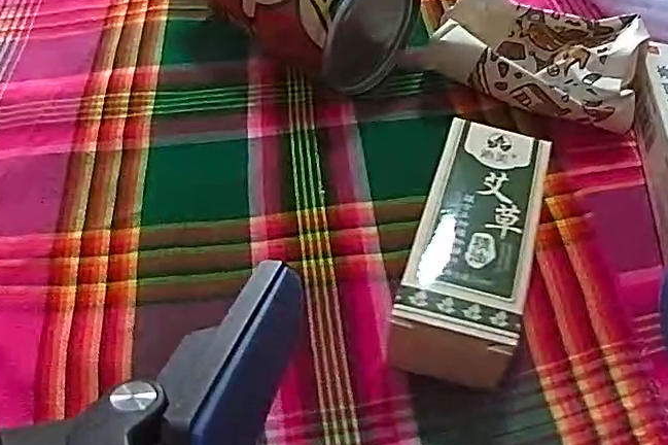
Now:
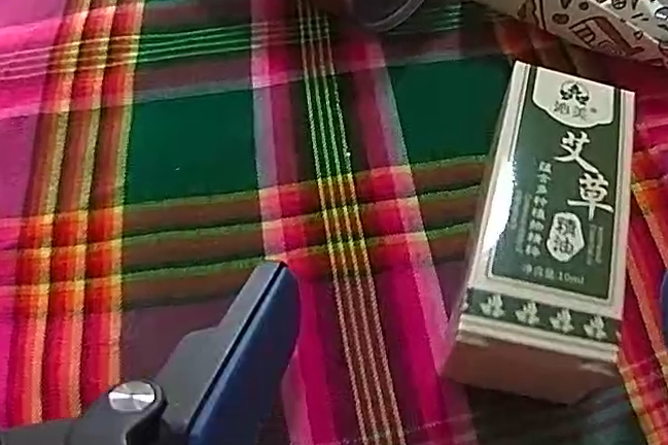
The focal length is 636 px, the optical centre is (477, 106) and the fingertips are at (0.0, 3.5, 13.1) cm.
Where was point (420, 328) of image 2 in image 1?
[372, 326]
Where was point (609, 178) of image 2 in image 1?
[521, 208]
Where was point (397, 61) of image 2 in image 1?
[366, 119]
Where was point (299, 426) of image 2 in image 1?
[273, 401]
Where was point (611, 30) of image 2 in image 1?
[543, 94]
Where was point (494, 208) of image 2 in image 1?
[426, 229]
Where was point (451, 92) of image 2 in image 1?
[409, 144]
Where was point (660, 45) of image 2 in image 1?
[584, 107]
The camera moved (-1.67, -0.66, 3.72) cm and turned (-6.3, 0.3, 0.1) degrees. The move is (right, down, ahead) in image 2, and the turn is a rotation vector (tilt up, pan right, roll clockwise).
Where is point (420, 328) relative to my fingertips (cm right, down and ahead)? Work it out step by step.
Same point in image 1: (372, 326)
Lens distortion: small
Corrected for the turn = (372, 326) rotated by (6.3, -0.3, -0.1) degrees = (372, 251)
Shift in y = 251 - 328 = -77 px
Pixels from centre = 251 - 106 = 145 px
Depth = (focal length * move down - pixels from centre * move ahead) / shift = (636 * (-0.66) - 145 * 3.72) / (-77) = (-419.76 - 539.4) / (-77) = -959.16 / (-77) = 12.5 cm
Right of the camera: about -1.2 cm
Down from the camera: about 4.6 cm
From the fingertips = (right, down, depth) - fingertips = (-1.2, 4.6, 12.5) - (0.0, 3.5, 13.1) = (-1.2, 1.1, -0.6) cm
If I closed now, would that point be between the fingertips? yes
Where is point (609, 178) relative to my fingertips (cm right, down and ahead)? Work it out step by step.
Same point in image 1: (521, 208)
Lens distortion: small
Corrected for the turn = (521, 208) rotated by (6.3, -0.3, -0.1) degrees = (517, 137)
Shift in x = 517 - 609 = -92 px
Pixels from centre = 517 - 477 = 40 px
Depth = (focal length * move right - pixels from centre * move ahead) / shift = (636 * (-1.67) - 40 * 3.72) / (-92) = (-1062.12 - 148.8) / (-92) = -1210.92 / (-92) = 13.2 cm
Right of the camera = (x - centre x) * depth / focal length = (609 - 477) * 13.2 / 636 = 2.7 cm
Down from the camera = (y - centre y) * depth / focal length = (178 - 106) * 13.2 / 636 = 1.5 cm
From the fingertips = (right, down, depth) - fingertips = (2.7, 1.5, 13.2) - (0.0, 3.5, 13.1) = (2.7, -2.0, 0.1) cm
If I closed now, would that point be between the fingertips? no
